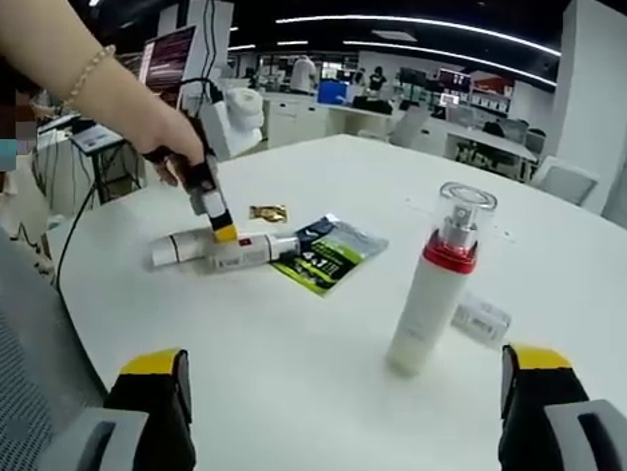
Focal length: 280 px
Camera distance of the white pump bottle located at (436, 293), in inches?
Approximately 7 in.
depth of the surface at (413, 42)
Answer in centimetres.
Approximately 469 cm.
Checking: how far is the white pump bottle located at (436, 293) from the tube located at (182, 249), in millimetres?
Approximately 299 mm.
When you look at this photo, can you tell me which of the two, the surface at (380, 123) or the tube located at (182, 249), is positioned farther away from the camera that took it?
The surface at (380, 123).
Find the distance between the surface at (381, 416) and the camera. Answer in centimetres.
Approximately 19 cm.
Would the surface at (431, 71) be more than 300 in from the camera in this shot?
No.
